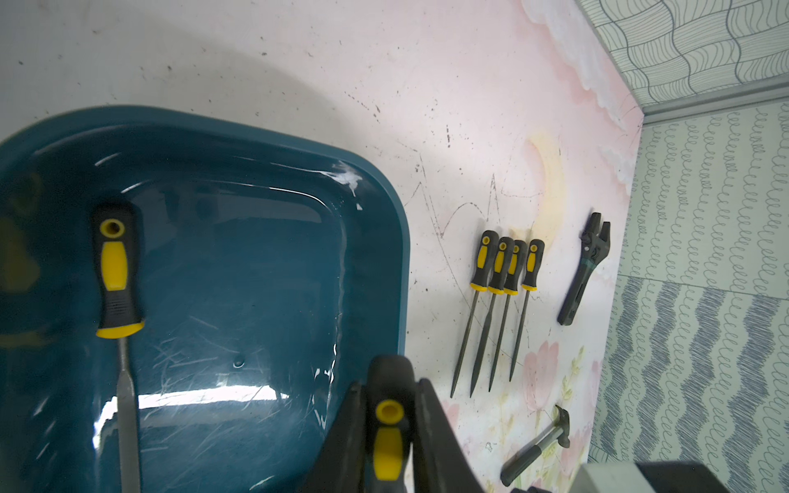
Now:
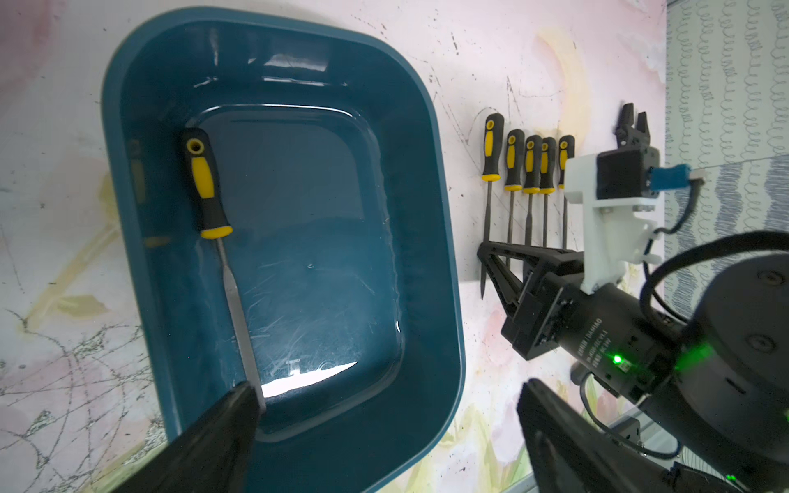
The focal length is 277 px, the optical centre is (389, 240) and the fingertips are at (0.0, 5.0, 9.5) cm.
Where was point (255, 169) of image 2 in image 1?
[194, 251]
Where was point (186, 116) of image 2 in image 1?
[113, 186]
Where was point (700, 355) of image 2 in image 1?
out of view
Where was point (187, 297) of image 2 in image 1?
[60, 409]
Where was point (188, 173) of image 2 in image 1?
[96, 257]
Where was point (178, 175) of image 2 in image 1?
[84, 254]
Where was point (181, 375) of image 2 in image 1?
out of view
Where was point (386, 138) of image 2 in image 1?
[358, 233]
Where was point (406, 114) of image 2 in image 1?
[378, 236]
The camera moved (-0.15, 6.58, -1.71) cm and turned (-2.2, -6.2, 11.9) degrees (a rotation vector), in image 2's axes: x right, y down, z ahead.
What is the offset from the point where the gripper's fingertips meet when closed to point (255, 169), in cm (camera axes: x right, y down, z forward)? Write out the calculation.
Match in image 1: (194, 251)
Lens distortion: small
Without the rotation = (194, 251) rotated by (2.2, 6.2, -11.9) degrees = (241, 274)
Disparity in y = 274 - 169 = 105 px
Pixels from centre = 274 - 240 = 34 px
Depth = (focal length × move down - pixels from centre × move ahead) / disparity = (277 × 6.58 - 34 × (-1.71)) / 105 = (1822.66 - (-58.14)) / 105 = 1880.8 / 105 = 17.9 cm
Right of the camera ≈ -8.6 cm
Down from the camera ≈ -4.2 cm
From the fingertips = (right, down, depth) - fingertips = (-8.6, -4.2, 17.9) - (0.0, 5.0, 9.5) = (-8.6, -9.2, 8.4) cm
Is that point where the fingertips would close? no
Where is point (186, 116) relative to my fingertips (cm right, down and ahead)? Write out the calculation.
Match in image 1: (113, 186)
Lens distortion: small
Without the rotation = (113, 186) rotated by (2.2, 6.2, -11.9) degrees = (161, 231)
Disparity in y = 231 - 116 = 115 px
Pixels from centre = 231 - 240 = -9 px
Depth = (focal length × move down - pixels from centre × move ahead) / disparity = (277 × 6.58 - (-9) × (-1.71)) / 115 = (1822.66 - 15.39) / 115 = 1807.27 / 115 = 15.7 cm
Right of the camera ≈ -11.5 cm
Down from the camera ≈ -6.5 cm
From the fingertips = (right, down, depth) - fingertips = (-11.5, -6.5, 15.7) - (0.0, 5.0, 9.5) = (-11.5, -11.5, 6.2) cm
Is that point where the fingertips would close? no
